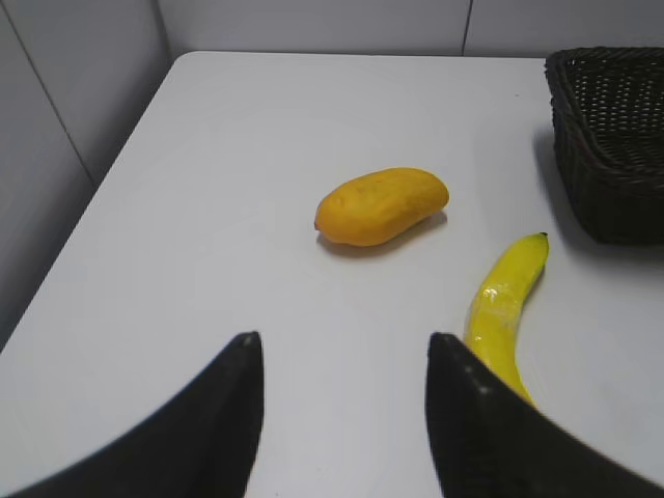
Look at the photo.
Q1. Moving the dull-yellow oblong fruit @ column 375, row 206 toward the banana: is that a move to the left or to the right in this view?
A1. right

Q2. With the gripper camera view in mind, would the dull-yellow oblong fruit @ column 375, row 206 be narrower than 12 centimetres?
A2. yes

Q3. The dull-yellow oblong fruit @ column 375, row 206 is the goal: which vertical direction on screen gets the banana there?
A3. up

